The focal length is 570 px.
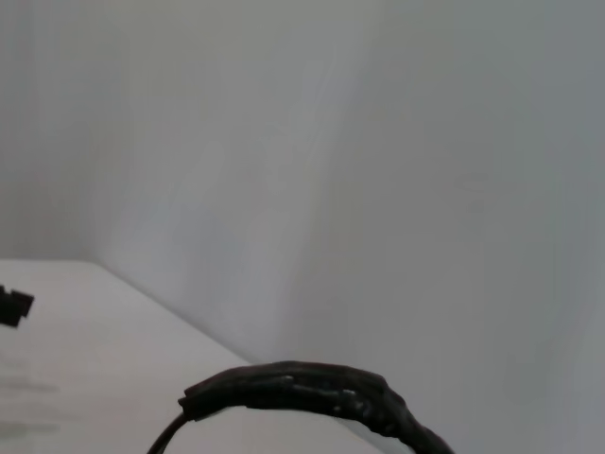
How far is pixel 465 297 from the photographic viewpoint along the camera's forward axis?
461mm

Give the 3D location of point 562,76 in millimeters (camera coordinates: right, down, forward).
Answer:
(180, -108, 411)

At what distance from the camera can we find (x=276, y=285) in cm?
60.5

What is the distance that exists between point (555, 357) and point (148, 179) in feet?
1.817

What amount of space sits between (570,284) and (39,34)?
3.126 ft

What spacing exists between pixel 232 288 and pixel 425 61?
32.8cm

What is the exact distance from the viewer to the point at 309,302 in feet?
1.881

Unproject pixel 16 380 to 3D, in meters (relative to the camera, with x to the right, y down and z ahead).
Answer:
(-0.238, 0.124, 0.470)

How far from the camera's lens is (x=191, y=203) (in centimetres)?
70.8

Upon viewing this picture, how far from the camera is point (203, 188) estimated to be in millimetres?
692

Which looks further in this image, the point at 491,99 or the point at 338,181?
the point at 338,181

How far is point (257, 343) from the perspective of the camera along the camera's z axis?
622 millimetres

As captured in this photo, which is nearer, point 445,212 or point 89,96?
point 445,212

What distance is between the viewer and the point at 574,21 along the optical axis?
1.331 feet

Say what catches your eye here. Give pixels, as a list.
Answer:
- ribbed handle (302,393)

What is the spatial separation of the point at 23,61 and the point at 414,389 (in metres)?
0.926

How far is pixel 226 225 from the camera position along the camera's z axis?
26.07 inches

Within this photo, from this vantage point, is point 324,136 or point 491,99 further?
point 324,136
